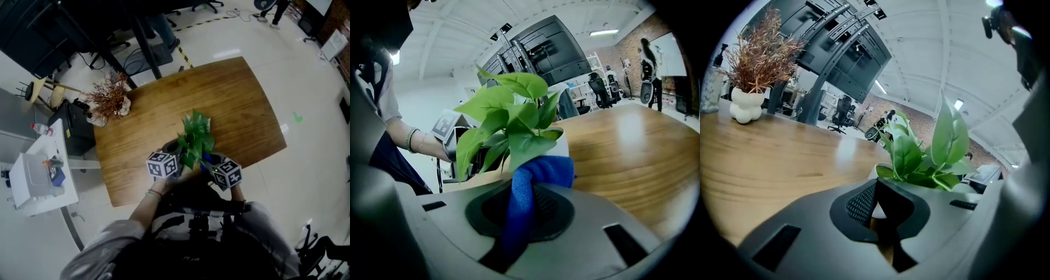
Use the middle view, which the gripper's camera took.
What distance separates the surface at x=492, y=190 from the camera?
2.8 inches
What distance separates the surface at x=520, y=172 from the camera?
3.8 inches
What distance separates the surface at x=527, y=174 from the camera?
3.8 inches
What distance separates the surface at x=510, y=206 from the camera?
3.0 inches
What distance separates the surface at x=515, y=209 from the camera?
2.8 inches
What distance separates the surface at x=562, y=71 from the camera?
19.9 inches
